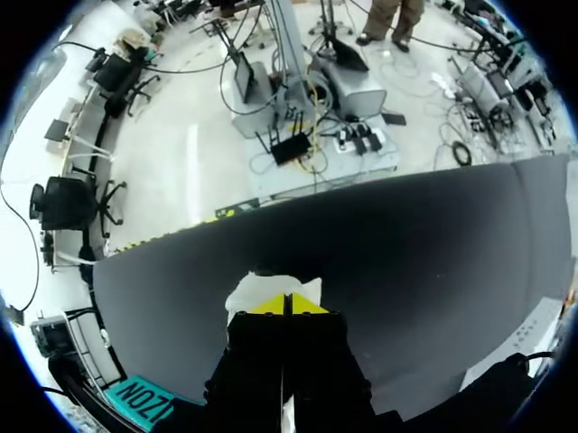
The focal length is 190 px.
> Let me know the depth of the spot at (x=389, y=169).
Roughly 34.6 inches
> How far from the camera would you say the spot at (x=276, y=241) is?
Roughly 9.6 inches
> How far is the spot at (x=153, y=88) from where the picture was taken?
Roughly 60.4 inches
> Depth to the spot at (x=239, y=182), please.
Roughly 43.6 inches
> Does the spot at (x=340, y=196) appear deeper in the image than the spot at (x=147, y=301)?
No
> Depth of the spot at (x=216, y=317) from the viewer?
Roughly 9.9 inches
